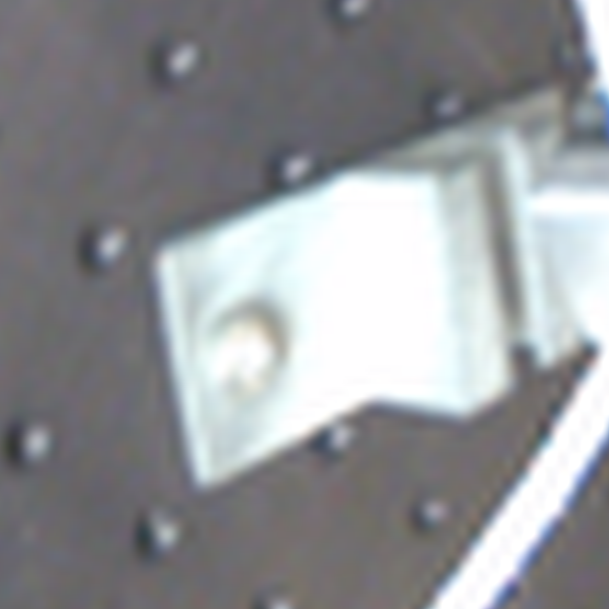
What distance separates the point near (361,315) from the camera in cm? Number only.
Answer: 20.2
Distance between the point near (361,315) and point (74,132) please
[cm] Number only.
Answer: 5.5
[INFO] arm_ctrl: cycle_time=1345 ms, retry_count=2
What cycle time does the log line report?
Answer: 1345 ms
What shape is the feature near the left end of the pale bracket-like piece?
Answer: It is round.
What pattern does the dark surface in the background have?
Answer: It has small, spaced-out dots across it.
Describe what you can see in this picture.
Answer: A blurry close-up shows a pale, shiny bracket-like piece with a round fastener or hole near one end, against a dark surface covered in small dots.
